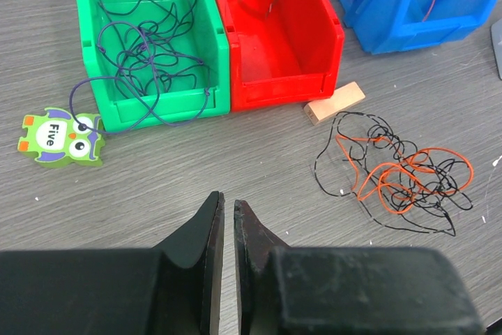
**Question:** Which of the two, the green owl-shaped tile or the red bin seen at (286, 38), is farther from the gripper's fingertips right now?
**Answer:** red bin

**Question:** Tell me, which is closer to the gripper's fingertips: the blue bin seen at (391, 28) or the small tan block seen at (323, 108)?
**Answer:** small tan block

